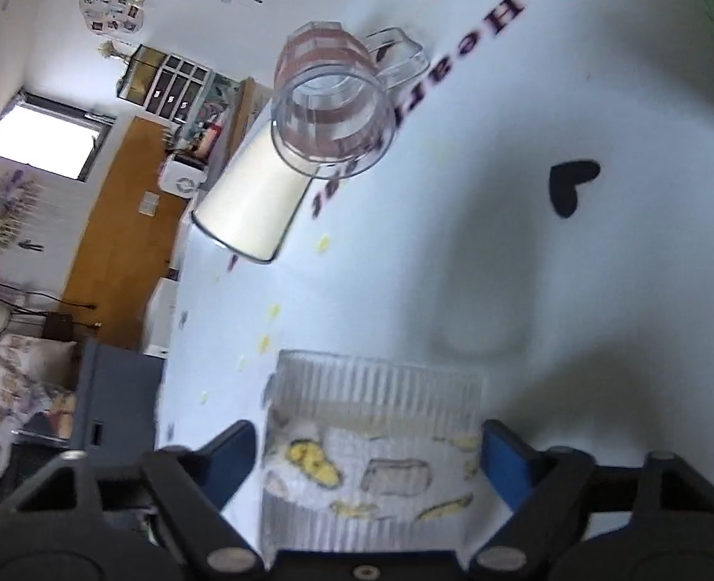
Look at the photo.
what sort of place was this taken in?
indoors, in a lived-in room

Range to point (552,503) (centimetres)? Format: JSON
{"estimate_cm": 6.8}

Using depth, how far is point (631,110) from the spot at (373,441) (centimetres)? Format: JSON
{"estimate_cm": 14.1}

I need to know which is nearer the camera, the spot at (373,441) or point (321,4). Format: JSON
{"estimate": "spot at (373,441)"}

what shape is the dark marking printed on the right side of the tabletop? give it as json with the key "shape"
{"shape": "heart"}

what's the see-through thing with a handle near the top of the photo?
it's a clear mug or cup with a handle.

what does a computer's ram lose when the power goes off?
the data stored in it

